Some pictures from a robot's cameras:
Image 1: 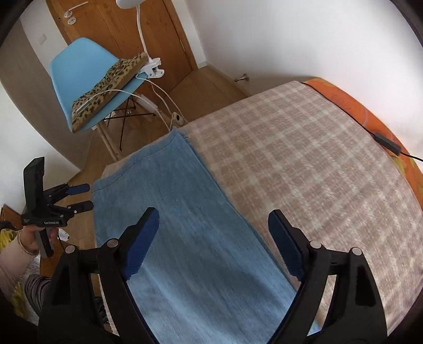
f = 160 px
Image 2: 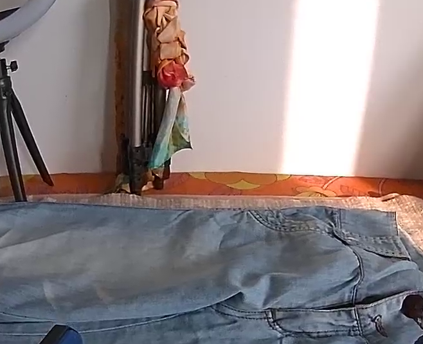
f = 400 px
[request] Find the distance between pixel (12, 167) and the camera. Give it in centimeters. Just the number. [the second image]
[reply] 51.0
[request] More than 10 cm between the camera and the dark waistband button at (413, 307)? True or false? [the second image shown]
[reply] true
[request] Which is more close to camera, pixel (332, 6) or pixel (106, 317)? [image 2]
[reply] pixel (106, 317)
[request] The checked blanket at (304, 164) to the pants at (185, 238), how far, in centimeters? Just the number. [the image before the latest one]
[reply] 18.4
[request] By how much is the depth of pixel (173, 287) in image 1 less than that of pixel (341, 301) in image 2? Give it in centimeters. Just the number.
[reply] 18.4
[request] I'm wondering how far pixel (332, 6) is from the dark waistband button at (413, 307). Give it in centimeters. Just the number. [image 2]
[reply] 42.4
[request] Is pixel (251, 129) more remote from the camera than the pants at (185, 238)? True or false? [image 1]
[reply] true
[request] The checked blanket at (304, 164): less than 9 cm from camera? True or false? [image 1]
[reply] false
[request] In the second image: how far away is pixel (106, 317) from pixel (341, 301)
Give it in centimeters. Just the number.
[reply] 21.2
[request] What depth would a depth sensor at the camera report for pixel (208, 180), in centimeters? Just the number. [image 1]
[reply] 22.3
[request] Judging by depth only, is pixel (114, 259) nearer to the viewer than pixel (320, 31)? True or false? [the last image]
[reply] true
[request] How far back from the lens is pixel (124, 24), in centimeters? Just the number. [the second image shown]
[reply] 52.4
